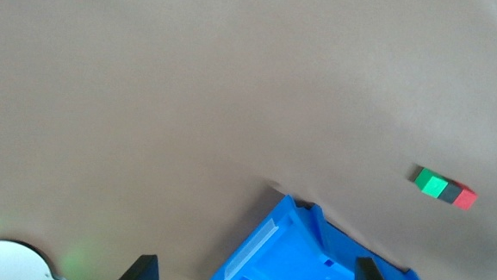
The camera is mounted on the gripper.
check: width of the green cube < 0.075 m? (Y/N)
Y
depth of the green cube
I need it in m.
0.54 m
